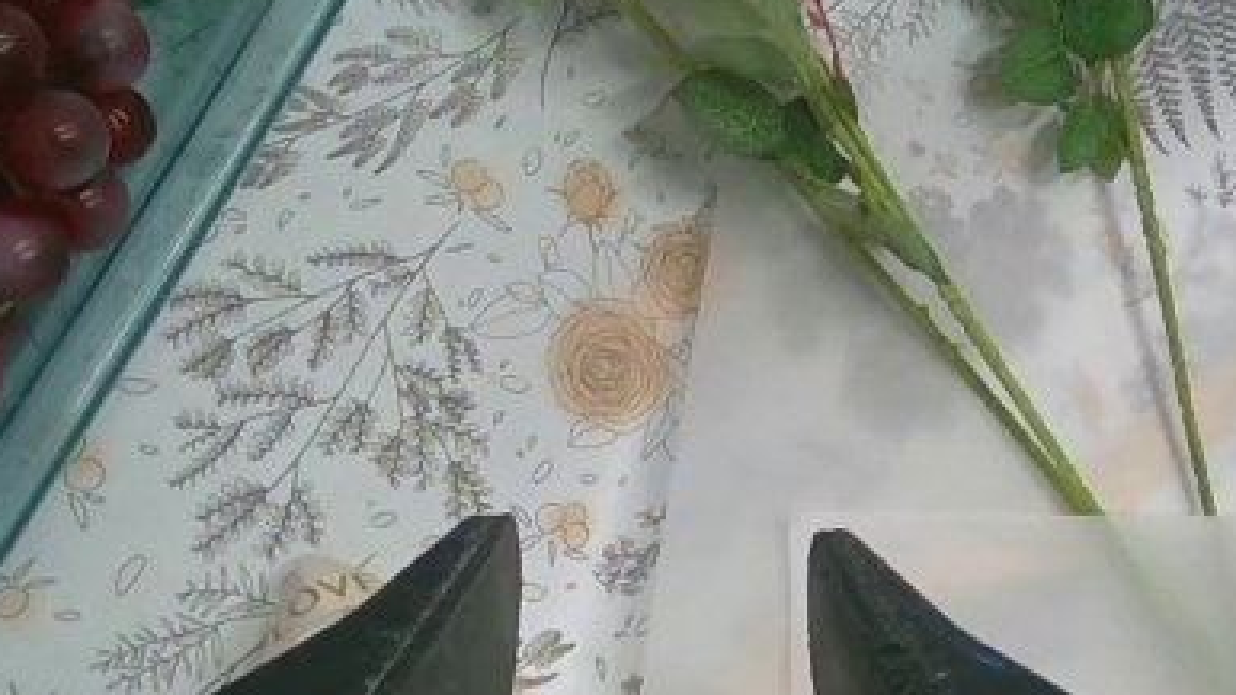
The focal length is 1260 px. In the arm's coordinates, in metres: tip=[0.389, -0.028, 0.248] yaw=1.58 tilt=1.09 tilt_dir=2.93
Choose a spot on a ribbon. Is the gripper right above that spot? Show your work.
Ribbon: pixel (321, 587)
Where the gripper would land: (352, 586)
Error right in the image ≈ -0.008 m
Error up in the image ≈ 0.000 m
Image right, in the arm's axes = (cos(yaw), sin(yaw)) = (cos(1.58), sin(1.58)) = (-0.009, 1.000)
Image up, in the arm's axes = (-sin(yaw), cos(yaw)) = (-1.000, -0.009)
Move = error right · image right + error up · image up = -0.008 · (-0.009, 1.000) + 0.000 · (-1.000, -0.009) = (0.000, -0.008) m
Target = tip + move = (0.389, -0.028) + (0.000, -0.008) = (0.389, -0.036) m
Length of the move = √(0.000² + (-0.008)²) = 0.008 m
Lined up (within 0.02 m)? 0.008 < 0.02, so yes
